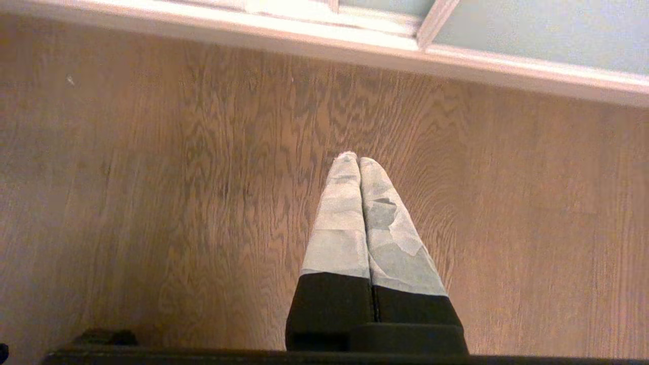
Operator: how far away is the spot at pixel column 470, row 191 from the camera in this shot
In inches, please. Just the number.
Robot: 23.8
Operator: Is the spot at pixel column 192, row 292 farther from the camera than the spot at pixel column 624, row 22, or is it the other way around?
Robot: spot at pixel column 192, row 292
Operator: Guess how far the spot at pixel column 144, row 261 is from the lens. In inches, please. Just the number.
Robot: 23.0
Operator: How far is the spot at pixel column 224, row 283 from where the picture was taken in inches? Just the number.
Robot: 23.1
